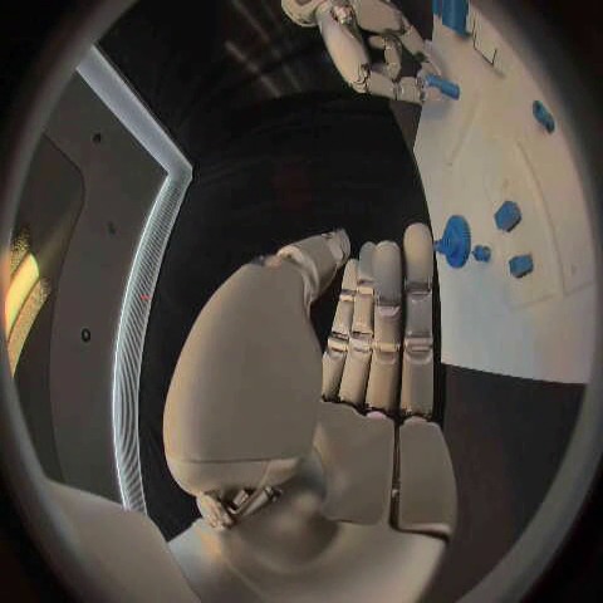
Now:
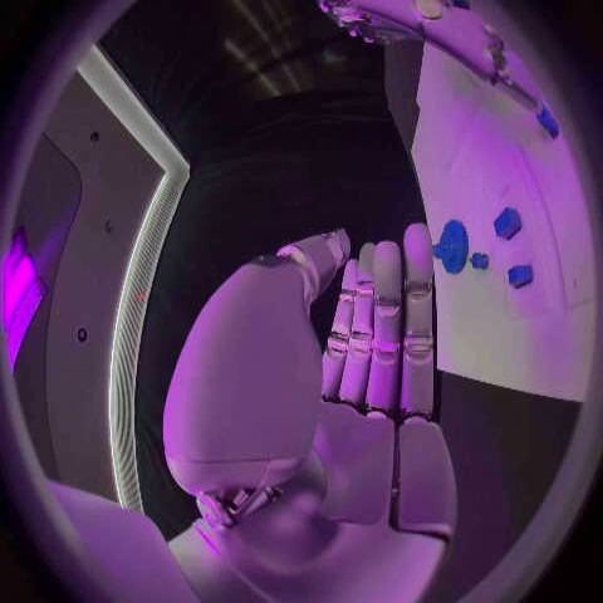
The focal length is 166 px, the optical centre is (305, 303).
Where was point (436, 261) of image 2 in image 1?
[439, 257]
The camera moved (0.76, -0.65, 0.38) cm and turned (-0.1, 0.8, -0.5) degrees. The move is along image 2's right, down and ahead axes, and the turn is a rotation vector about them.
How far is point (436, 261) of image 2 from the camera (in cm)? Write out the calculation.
In image 1: (439, 257)
Lens distortion: too large to triangulate
Depth ~ 24.7 cm
